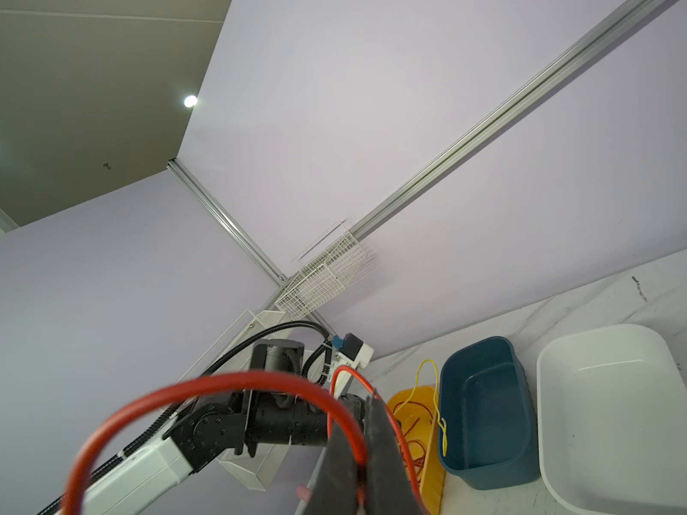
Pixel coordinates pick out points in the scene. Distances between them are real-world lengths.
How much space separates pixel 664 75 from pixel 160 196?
3.890 ft

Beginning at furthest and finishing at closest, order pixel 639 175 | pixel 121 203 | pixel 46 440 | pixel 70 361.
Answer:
pixel 121 203 > pixel 70 361 > pixel 46 440 > pixel 639 175

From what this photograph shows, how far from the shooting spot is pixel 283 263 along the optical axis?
1.020 metres

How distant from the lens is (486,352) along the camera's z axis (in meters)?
0.608

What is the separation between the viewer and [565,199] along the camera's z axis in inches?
21.84

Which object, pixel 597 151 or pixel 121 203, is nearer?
pixel 597 151

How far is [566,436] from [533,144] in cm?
46.7

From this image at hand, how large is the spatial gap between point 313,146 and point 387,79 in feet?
0.789

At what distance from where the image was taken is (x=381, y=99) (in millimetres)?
608

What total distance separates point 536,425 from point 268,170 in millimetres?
807

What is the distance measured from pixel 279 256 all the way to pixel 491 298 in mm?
673

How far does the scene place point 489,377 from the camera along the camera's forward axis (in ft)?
1.990

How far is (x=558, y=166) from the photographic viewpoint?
20.95 inches

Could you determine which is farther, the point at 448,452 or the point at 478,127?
the point at 478,127

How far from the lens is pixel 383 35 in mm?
547

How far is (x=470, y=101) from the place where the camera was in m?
0.540

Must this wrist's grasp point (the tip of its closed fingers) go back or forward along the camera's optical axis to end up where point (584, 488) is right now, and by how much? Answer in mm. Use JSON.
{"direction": "forward", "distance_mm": 272}

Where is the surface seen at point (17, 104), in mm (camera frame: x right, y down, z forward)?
(-1381, -611, 1286)

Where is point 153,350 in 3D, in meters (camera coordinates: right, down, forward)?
(-0.476, 0.218, 0.761)

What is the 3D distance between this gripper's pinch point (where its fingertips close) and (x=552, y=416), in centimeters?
48.3

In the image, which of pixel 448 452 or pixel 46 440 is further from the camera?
pixel 46 440

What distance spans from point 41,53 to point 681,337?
2.064 m

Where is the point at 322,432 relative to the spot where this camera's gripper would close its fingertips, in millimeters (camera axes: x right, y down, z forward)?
(-30, 165, 288)

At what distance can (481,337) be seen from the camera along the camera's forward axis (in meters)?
0.712

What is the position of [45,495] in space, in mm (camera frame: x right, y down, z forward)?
(-549, 412, 578)

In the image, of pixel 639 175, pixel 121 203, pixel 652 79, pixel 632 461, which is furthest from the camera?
pixel 121 203

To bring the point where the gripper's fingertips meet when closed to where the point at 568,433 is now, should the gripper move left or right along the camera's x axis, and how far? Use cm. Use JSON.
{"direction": "right", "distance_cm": 33.3}
